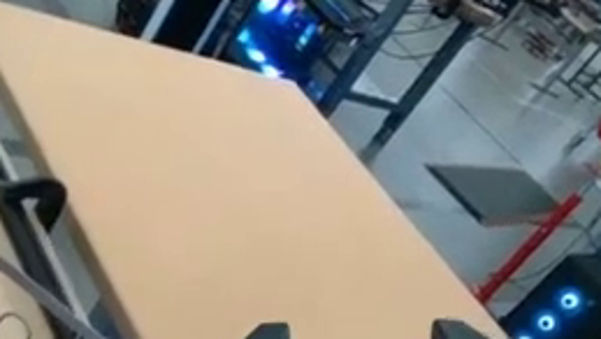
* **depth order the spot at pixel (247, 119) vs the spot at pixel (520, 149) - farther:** the spot at pixel (520, 149)
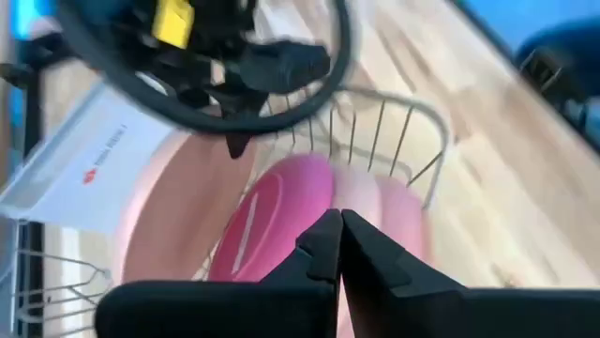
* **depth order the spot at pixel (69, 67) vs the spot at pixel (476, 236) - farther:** the spot at pixel (69, 67)
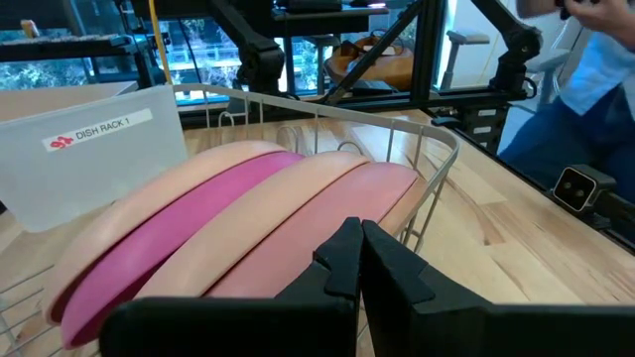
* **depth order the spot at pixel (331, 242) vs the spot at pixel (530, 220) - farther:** the spot at pixel (530, 220)
